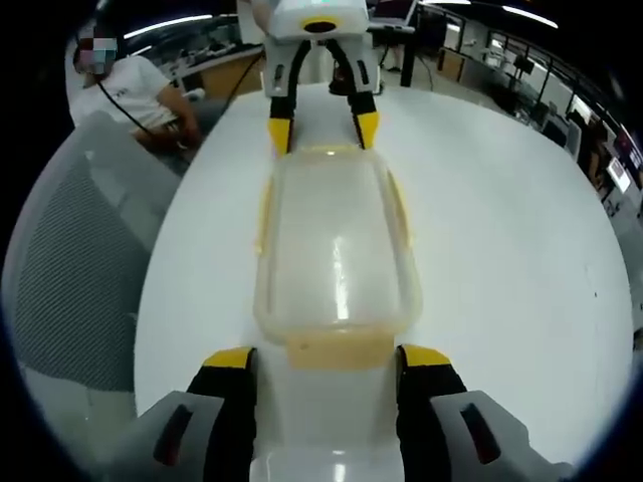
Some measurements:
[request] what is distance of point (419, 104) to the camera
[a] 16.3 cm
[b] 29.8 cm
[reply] [b]
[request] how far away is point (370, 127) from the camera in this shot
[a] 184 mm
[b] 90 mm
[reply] [a]
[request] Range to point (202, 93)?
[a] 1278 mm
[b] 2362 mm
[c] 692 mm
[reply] [c]
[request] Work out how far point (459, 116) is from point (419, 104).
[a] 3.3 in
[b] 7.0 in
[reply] [a]
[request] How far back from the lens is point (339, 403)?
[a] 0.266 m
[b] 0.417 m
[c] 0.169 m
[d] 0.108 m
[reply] [d]
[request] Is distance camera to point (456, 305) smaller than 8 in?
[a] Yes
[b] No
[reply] [a]
